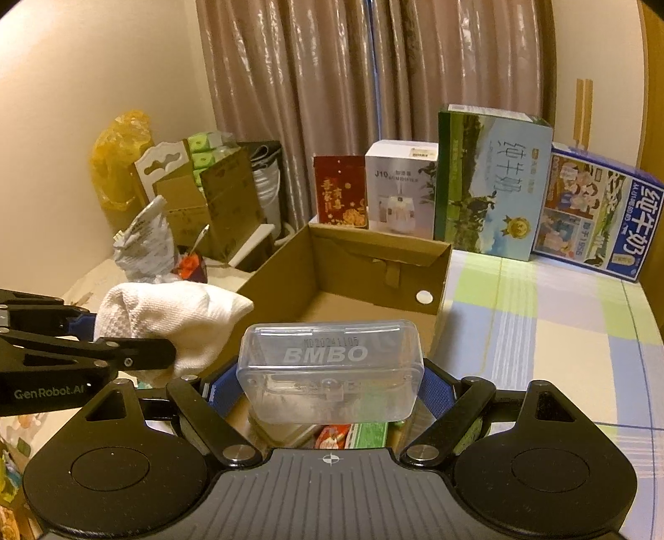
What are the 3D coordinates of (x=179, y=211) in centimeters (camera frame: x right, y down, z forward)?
(-59.2, -23.6, 110.2)

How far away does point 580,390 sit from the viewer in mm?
296

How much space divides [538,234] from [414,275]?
0.322m

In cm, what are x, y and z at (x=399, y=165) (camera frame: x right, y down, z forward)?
(12.0, -18.7, 53.0)

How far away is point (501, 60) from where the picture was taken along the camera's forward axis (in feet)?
3.205

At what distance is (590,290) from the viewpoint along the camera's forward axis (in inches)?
17.28

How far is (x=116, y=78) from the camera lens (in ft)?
3.532

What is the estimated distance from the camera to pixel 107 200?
119.5 cm

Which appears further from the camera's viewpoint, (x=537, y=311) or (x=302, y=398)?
(x=537, y=311)

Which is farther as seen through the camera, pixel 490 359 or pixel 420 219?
pixel 420 219

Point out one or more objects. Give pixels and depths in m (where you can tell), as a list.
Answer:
- clear rectangular plastic case (332, 370)
- checked tablecloth (540, 332): 0.390 m

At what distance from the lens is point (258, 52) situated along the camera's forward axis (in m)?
1.349

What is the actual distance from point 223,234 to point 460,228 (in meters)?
0.937

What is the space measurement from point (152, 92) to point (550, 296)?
1.920 metres

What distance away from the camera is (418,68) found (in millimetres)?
1134

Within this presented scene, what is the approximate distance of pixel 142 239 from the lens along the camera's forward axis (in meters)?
0.976

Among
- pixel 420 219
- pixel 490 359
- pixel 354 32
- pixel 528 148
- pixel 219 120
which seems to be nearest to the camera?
pixel 490 359

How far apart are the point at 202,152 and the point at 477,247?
4.056 feet
